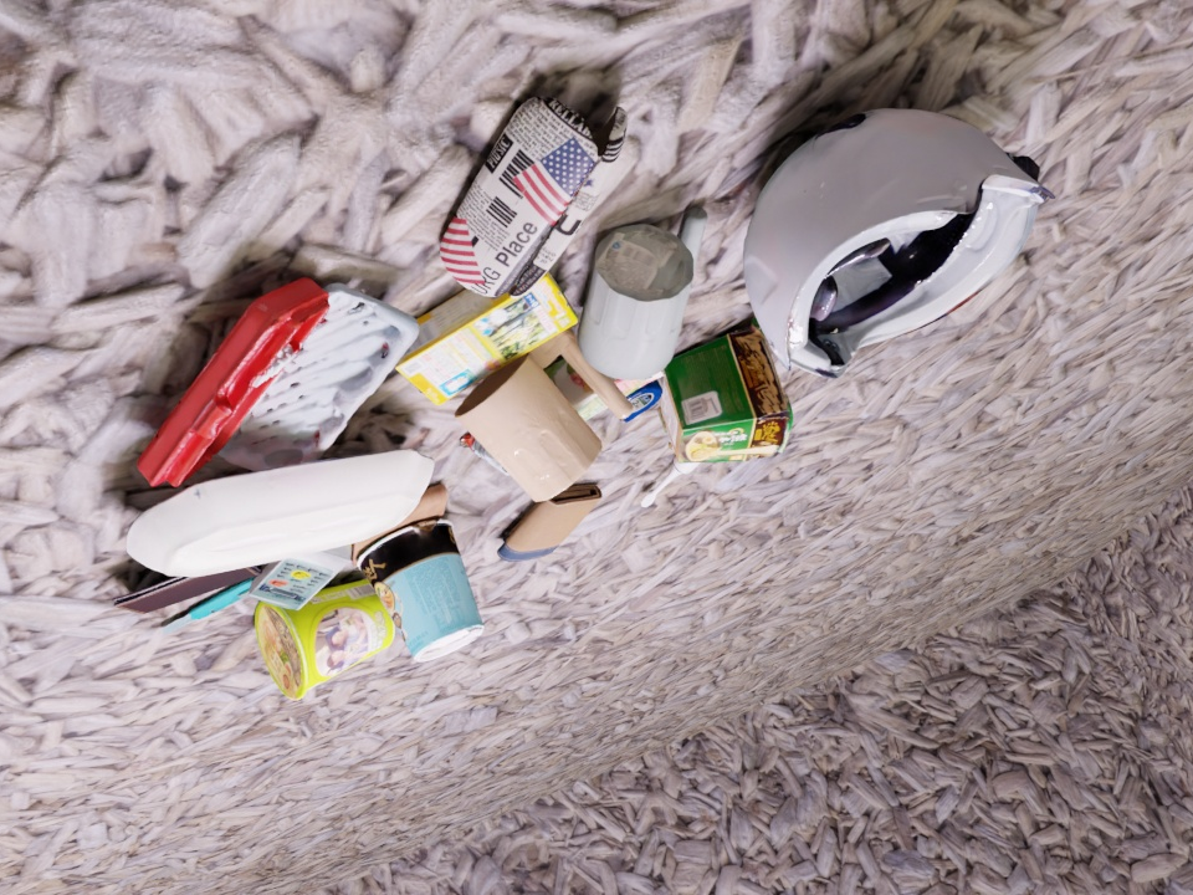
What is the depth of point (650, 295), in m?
0.886
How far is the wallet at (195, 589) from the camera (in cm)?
106.3
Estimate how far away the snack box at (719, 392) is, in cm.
113.1
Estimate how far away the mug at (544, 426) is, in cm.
97.6
